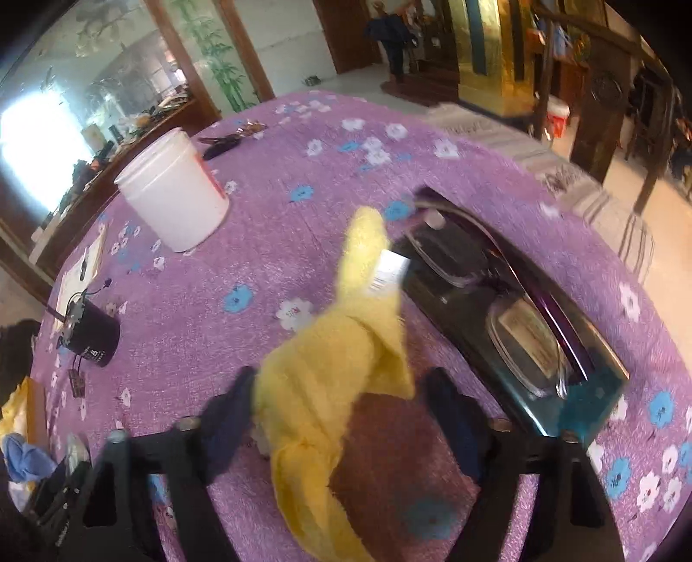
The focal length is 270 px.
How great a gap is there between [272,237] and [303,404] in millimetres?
149

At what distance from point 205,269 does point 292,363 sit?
5.95 inches

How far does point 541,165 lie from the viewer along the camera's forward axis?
375 millimetres

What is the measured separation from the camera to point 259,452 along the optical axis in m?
0.122

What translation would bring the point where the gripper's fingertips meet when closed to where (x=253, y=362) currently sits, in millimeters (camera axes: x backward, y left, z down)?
(-23, 55, 3)

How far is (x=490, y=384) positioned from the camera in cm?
10.7

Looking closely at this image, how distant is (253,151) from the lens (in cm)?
32.1

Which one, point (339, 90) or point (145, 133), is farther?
point (339, 90)

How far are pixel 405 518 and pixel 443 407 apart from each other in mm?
62

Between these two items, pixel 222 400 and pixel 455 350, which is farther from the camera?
pixel 455 350

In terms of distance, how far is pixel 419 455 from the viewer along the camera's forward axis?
0.343ft

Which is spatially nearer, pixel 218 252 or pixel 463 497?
pixel 463 497

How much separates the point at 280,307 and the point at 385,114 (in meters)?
0.275

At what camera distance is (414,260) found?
0.472ft

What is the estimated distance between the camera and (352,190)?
0.207 meters

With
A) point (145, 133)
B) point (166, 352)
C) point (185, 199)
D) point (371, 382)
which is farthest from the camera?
point (145, 133)

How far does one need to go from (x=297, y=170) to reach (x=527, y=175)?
0.223m

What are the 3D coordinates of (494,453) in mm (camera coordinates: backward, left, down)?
(-59, -45, 46)

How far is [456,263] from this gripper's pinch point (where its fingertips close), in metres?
0.083

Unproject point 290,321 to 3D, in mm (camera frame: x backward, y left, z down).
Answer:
(-160, 31, 14)

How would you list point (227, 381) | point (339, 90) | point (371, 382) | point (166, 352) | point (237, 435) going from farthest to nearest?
point (339, 90), point (166, 352), point (227, 381), point (371, 382), point (237, 435)

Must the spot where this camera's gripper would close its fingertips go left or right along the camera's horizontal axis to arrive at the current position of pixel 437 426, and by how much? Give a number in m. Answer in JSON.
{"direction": "right", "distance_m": 0.045}

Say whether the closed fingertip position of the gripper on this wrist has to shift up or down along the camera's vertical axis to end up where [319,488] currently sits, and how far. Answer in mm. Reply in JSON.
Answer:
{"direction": "down", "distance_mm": 38}

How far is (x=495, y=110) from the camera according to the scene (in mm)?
1318

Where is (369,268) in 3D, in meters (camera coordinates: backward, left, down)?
(-0.138, -0.014, -0.016)

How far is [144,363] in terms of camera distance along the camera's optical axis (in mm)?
177

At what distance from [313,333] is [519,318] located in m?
0.101
